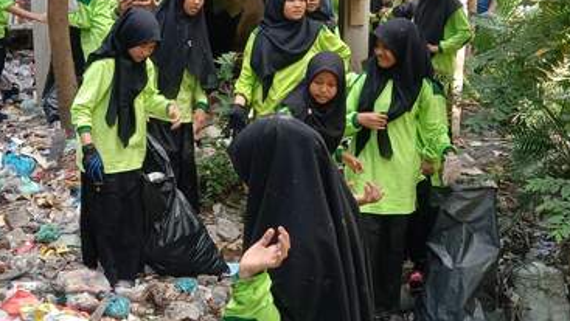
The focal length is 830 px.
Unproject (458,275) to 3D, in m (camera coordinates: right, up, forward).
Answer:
(0.86, -0.57, 4.12)

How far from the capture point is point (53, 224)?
5155 mm

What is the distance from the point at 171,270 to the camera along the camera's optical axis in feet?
15.1

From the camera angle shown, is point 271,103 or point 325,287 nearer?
point 325,287

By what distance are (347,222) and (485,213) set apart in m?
2.15

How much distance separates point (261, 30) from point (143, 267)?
1.55 m

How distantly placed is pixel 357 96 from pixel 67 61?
286 cm

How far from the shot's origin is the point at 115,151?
4276 millimetres

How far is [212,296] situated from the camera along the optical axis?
4419mm

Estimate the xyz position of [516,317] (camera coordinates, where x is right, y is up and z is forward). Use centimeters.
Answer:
(121, -82, 440)

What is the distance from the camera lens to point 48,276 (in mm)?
4470

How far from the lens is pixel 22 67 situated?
9229mm

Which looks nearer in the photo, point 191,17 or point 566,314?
point 566,314

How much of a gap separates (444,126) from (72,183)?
2779 millimetres

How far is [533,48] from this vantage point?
4451 mm

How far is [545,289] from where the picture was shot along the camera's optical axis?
14.4ft

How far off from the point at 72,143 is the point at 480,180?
3062mm

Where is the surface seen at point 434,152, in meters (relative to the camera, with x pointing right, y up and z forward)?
(0.75, 0.04, 4.26)

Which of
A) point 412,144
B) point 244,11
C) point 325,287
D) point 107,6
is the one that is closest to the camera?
point 325,287

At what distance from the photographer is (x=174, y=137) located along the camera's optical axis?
518 centimetres

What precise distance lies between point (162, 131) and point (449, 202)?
5.98ft

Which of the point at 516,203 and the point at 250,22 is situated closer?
the point at 516,203

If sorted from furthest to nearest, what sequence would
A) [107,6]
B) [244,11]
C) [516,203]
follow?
[244,11] → [107,6] → [516,203]
